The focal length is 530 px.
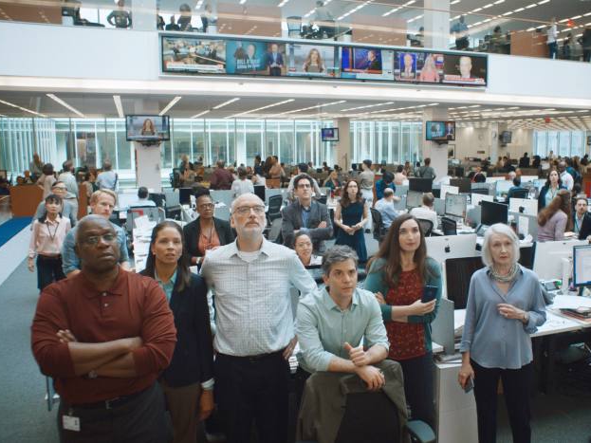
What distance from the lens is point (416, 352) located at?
3.11 meters

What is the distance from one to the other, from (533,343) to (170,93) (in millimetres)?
9885

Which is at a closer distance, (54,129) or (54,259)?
(54,259)

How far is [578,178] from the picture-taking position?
1359 centimetres

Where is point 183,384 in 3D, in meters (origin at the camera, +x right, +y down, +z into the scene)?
(-0.58, 0.85, 2.76)

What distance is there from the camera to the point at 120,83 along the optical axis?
38.0 ft

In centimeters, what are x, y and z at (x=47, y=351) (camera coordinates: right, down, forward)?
(-92, 48, 199)

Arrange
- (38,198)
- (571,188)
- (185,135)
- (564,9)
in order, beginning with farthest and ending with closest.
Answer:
1. (185,135)
2. (564,9)
3. (38,198)
4. (571,188)

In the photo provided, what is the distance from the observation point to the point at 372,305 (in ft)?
9.04

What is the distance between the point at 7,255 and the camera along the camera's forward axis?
1018 centimetres

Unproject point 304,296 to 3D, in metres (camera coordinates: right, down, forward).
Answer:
(0.05, 0.42, 2.94)

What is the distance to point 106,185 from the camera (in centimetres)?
1239

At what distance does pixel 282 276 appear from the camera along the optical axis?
283 cm

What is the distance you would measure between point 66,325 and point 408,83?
1267cm

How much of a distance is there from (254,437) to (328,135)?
59.8 feet

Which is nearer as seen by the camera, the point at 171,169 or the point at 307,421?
the point at 307,421

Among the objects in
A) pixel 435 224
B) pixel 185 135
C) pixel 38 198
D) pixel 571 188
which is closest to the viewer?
pixel 435 224

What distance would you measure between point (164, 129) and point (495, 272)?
11.3 m

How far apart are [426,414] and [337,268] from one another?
1.08m

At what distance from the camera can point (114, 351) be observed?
2.05 meters

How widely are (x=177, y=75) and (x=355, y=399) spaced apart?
10.4 metres

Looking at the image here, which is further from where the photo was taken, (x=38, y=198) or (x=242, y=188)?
(x=38, y=198)

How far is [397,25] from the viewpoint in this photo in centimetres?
1364
